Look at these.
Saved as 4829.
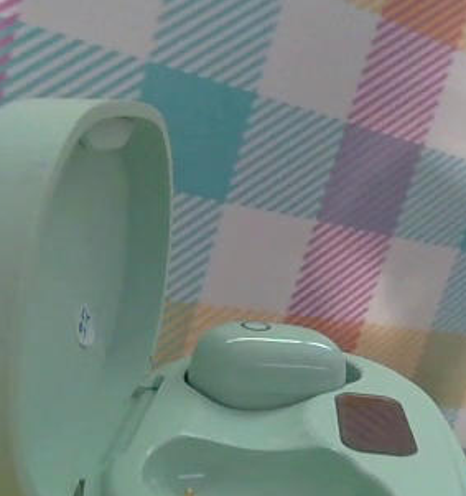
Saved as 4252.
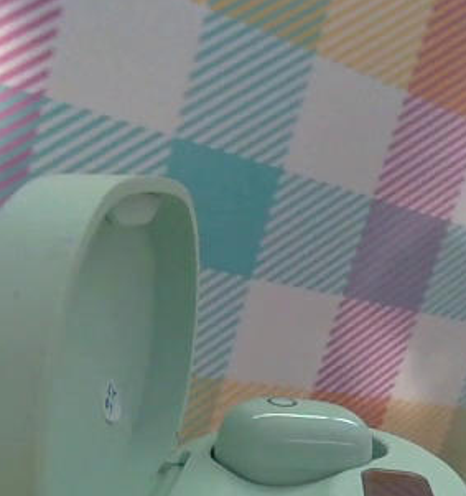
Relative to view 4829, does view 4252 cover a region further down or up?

up

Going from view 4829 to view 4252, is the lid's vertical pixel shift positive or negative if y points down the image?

positive

